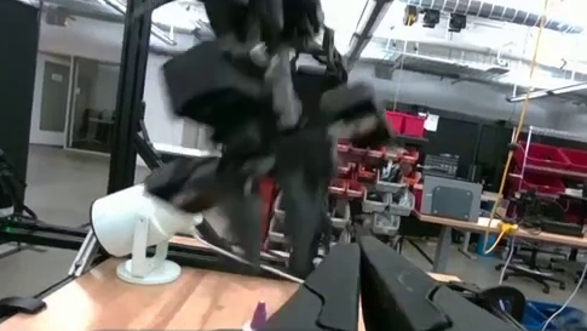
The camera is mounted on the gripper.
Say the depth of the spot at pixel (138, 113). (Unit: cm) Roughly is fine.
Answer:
74 cm
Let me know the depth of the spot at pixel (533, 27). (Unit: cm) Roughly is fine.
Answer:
397 cm
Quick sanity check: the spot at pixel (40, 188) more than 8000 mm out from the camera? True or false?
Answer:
false
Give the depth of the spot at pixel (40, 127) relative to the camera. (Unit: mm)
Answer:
4528 mm
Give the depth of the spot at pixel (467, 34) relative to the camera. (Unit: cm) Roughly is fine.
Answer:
426 cm
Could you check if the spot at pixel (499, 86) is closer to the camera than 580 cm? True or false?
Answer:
true
